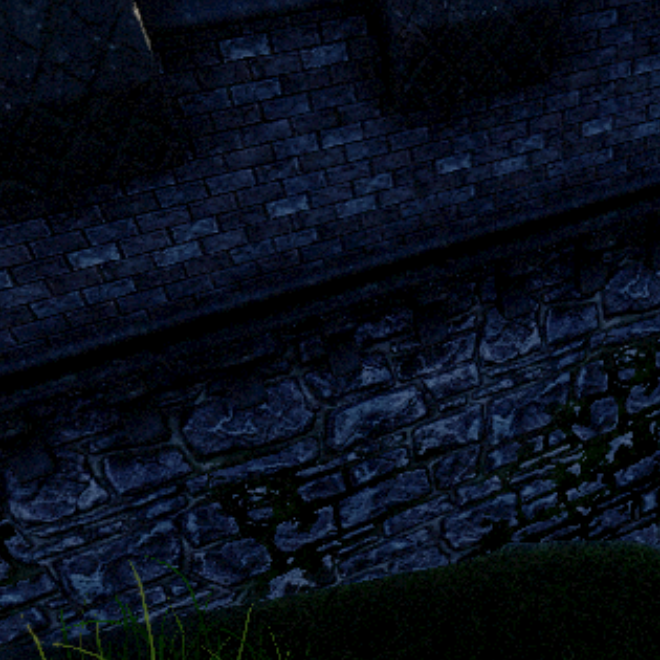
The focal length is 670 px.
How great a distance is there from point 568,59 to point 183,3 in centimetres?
315

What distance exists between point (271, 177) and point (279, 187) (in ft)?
0.35

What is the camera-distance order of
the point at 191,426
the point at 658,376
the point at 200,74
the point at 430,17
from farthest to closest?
the point at 658,376
the point at 191,426
the point at 200,74
the point at 430,17

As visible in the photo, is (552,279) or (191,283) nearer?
(191,283)

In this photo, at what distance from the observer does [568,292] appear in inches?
298

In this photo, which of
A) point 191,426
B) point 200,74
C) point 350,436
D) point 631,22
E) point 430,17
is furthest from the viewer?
point 350,436

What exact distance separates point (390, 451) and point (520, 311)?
228 cm

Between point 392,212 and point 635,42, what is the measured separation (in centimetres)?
270

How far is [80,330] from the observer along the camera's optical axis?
584cm

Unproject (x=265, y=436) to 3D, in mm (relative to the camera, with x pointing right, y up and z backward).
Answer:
(-633, -1163, -7385)

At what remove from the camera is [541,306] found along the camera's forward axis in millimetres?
7550

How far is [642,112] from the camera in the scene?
6.17m

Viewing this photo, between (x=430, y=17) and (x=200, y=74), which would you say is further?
(x=200, y=74)

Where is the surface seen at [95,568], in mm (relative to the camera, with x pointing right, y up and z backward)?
(-2416, -2574, -7599)

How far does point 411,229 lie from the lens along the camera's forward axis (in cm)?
614

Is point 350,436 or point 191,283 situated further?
point 350,436

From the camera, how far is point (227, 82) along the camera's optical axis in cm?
526

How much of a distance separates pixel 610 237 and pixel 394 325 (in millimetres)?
2528

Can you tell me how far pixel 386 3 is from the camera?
4904 millimetres

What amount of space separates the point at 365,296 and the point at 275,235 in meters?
1.06

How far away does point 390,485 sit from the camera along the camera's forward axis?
8.20 m

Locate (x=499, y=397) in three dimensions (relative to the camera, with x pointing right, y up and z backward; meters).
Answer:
(2.13, -0.83, -8.01)

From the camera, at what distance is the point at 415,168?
5889 millimetres
